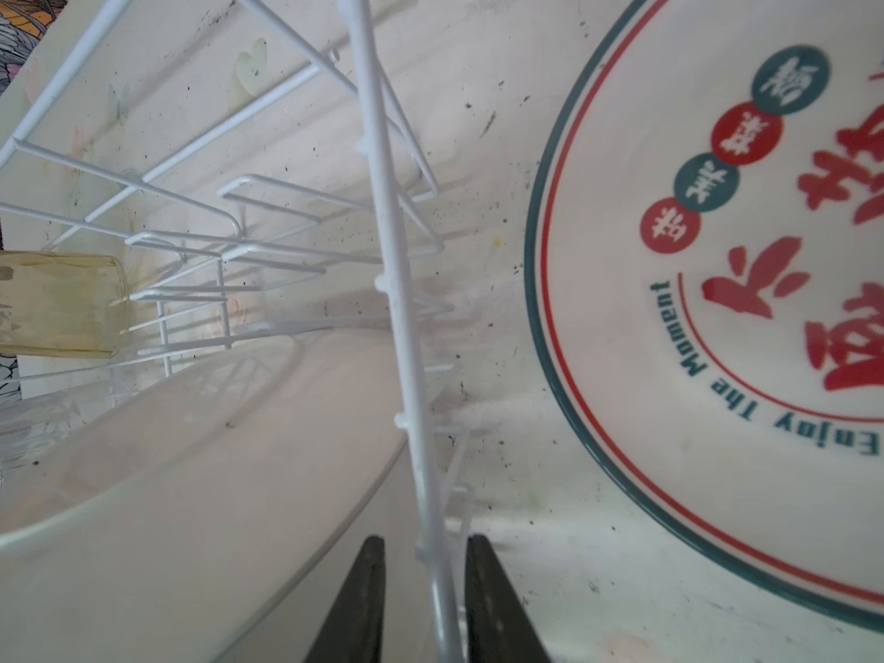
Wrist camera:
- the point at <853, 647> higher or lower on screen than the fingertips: lower
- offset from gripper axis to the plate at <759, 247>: right by 11 centimetres / up by 5 centimetres
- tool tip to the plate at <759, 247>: 14 centimetres
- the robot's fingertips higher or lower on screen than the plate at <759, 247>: lower
